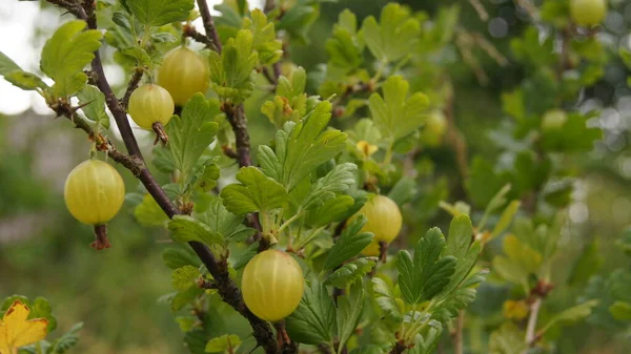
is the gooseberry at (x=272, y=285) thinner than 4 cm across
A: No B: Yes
B
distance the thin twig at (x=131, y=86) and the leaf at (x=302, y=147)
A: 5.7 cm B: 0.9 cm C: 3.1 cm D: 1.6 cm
A
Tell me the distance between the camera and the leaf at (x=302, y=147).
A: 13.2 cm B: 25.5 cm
B
